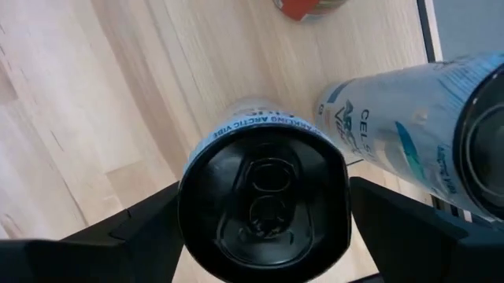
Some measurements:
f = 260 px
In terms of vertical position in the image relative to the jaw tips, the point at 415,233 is further down.
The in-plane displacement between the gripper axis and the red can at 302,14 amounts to 2.8 centimetres right and 7.9 centimetres up.
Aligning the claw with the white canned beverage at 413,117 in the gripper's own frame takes 4.8 centimetres right and 3.2 centimetres up.
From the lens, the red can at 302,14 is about 18.6 centimetres away.
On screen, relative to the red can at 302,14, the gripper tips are lower.
